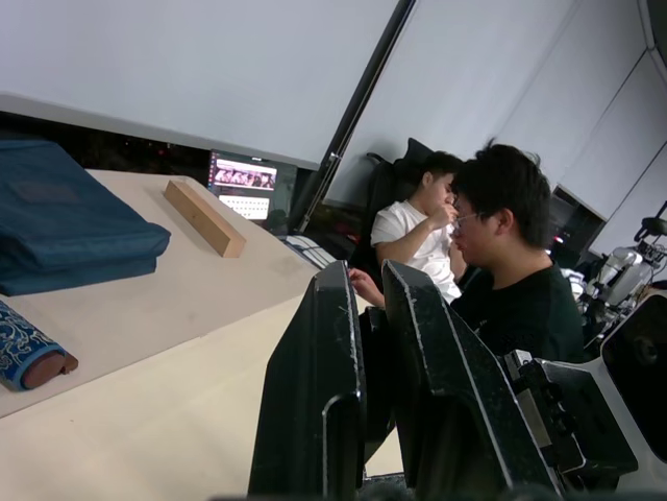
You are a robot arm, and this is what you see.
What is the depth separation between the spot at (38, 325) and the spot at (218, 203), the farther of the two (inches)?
18.4 in.
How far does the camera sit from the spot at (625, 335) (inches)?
5.9 in.
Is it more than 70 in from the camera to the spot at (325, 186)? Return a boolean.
False
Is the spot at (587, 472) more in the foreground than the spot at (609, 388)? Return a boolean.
True
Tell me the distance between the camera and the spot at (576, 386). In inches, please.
5.9 in.
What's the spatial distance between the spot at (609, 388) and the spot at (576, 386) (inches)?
0.5 in.
